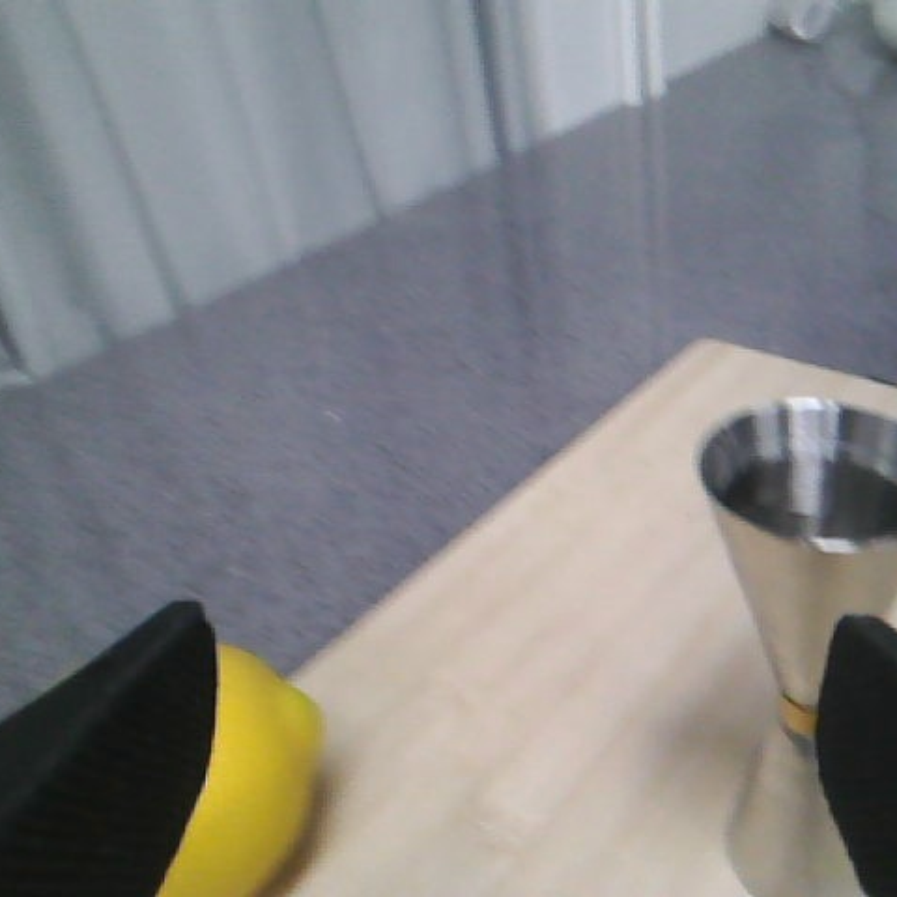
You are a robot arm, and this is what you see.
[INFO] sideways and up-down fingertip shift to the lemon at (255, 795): left 62 mm, down 87 mm
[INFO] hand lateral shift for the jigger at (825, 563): right 57 mm
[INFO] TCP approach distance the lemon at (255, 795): 74 mm
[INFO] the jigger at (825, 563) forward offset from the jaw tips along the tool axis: 53 mm
